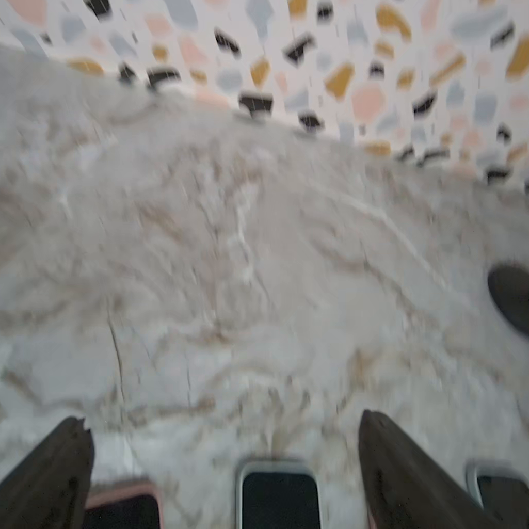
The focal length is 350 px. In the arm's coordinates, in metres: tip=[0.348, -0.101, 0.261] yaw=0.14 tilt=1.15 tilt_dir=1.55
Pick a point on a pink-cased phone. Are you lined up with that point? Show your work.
Pink-cased phone: at (121, 509)
Going straight down, the gripper lands at: (126, 488)
Gap right in the picture ~ -0.002 m
Gap up in the picture ~ -0.013 m
Picture right, in the arm's axes = (cos(yaw), sin(yaw)) = (cos(0.14), sin(0.14)) = (0.990, 0.140)
Picture up, in the arm's axes = (-sin(yaw), cos(yaw)) = (-0.140, 0.990)
Move = gap right * picture right + gap up * picture up = -0.002 * (0.990, 0.140) + (-0.013) * (-0.140, 0.990) = (0.000, -0.013) m
New position = tip + move = (0.348, -0.101) + (0.000, -0.013) = (0.348, -0.114) m
Length of the move = sqrt(0.000**2 + (-0.013)**2) = 0.013 m
Lined up (within 0.02 m)? 0.013 < 0.02, so yes
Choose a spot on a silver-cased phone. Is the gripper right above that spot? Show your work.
Silver-cased phone: at (279, 497)
Going straight down, the gripper lands at: (126, 488)
Gap right in the picture ~ 0.127 m
Gap up in the picture ~ -0.006 m
Picture right, in the arm's axes = (cos(yaw), sin(yaw)) = (cos(0.14), sin(0.14)) = (0.990, 0.140)
Picture up, in the arm's axes = (-sin(yaw), cos(yaw)) = (-0.140, 0.990)
Move = gap right * picture right + gap up * picture up = 0.127 * (0.990, 0.140) + (-0.006) * (-0.140, 0.990) = (0.127, 0.012) m
New position = tip + move = (0.348, -0.101) + (0.127, 0.012) = (0.475, -0.089) m
Length of the move = sqrt(0.127**2 + 0.012**2) = 0.128 m
Lined up (within 0.02 m)? 0.128 >= 0.02, so no
